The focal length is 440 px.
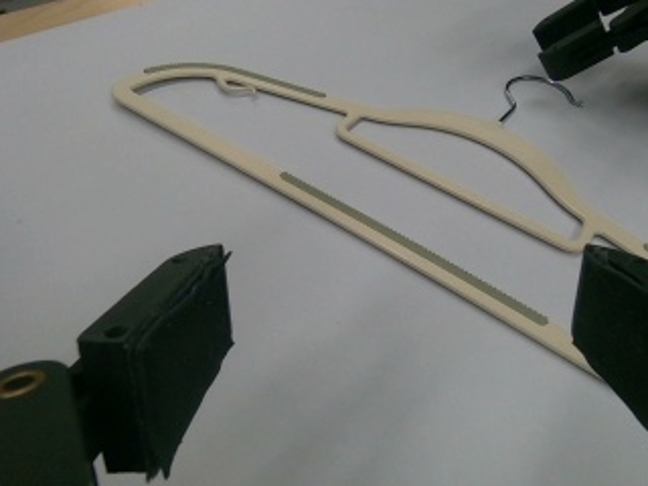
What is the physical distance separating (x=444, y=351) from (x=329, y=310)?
0.168ft

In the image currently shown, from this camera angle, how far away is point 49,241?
8.42 inches

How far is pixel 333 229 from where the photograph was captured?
0.219 meters

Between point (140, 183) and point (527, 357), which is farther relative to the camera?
point (140, 183)

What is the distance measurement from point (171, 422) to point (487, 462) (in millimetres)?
123

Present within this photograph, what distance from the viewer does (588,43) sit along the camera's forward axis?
0.860ft

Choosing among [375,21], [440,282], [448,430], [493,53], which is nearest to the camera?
[448,430]

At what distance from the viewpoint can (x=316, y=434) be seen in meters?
0.158

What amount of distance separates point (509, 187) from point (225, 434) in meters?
0.188

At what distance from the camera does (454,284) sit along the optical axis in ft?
0.644

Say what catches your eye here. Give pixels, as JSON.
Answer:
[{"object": "hanger", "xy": [454, 126]}]

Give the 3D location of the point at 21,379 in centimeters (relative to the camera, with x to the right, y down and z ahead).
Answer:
(-4.4, 2.0, 6.7)

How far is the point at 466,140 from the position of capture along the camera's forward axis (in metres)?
0.264

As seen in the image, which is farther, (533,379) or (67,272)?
(67,272)

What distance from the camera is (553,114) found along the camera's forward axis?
28.3cm

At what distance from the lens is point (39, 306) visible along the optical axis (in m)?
0.192

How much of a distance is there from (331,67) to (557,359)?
0.240m

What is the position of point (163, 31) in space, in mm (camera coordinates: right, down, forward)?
(-121, -160, 340)
